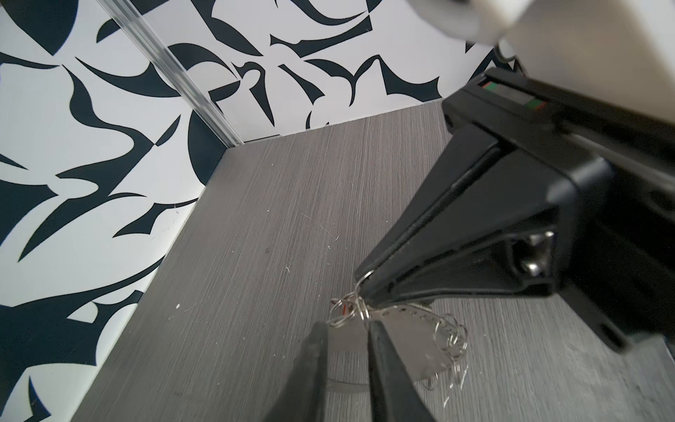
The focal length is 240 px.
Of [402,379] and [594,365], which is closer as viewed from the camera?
[402,379]

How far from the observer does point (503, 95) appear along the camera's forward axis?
0.095 metres

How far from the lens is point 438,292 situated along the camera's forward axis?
0.345 ft

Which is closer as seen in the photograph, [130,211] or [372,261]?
[372,261]

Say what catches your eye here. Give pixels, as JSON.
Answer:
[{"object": "key ring", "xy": [457, 343]}]

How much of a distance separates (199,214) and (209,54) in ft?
1.158

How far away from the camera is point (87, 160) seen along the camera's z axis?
42.7 cm

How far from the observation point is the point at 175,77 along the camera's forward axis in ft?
1.901

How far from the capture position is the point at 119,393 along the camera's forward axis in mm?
347

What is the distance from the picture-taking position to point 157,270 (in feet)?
1.566

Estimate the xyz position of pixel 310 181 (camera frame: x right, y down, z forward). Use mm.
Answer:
(-66, -40, 474)

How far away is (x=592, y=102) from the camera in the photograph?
0.233 ft

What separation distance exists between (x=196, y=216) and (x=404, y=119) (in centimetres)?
50.6

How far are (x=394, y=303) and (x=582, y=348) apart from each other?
0.234 metres

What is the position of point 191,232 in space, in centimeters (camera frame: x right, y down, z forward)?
(-33.4, 5.9, 51.4)

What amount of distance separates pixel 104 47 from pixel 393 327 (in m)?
0.704

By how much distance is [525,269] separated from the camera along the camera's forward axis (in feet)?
0.301
